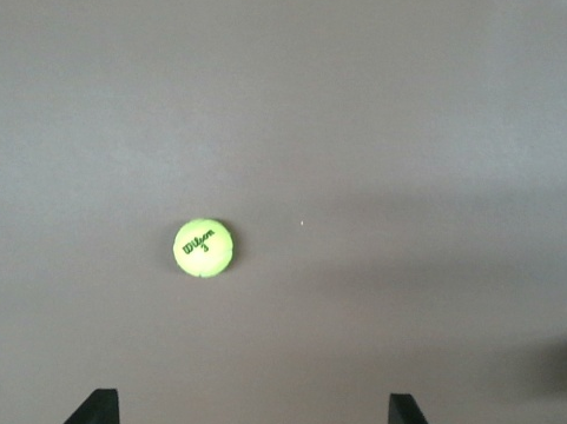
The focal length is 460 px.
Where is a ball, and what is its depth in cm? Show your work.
Position in the image: (202, 247)
Opposite edges: (173, 248), (232, 248)
Size in the image = 232 - 173 = 59 px
True size ≈ 6.7 cm
Distance = focal length * true size / size in the image = 460 * 6.7 / 59 = 52.2 cm
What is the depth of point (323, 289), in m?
0.589
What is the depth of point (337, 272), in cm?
58.6
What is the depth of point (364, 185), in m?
0.572
